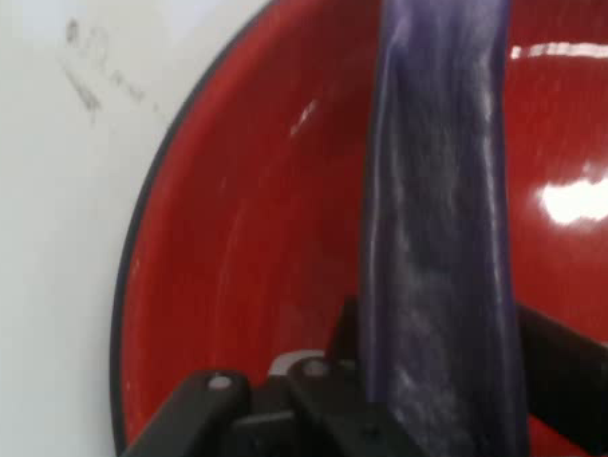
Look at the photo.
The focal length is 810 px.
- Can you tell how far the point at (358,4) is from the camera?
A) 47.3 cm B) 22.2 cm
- B) 22.2 cm
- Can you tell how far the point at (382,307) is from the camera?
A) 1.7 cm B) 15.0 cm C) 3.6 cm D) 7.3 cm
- B) 15.0 cm
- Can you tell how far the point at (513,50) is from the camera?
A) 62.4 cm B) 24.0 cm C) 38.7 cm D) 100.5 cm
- B) 24.0 cm
